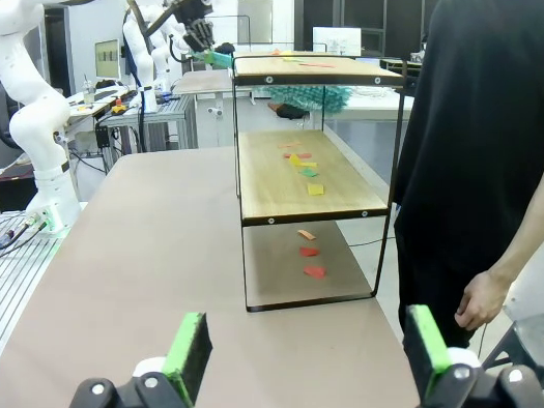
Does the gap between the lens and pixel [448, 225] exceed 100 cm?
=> No
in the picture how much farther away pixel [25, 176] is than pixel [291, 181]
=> 157.4 cm
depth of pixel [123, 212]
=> 88.8 cm
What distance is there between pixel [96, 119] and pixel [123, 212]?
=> 182.9 cm
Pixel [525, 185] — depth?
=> 50.2 cm
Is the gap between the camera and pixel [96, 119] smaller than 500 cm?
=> Yes
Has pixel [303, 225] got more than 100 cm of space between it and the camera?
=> No
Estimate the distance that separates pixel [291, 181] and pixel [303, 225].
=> 19.4 cm
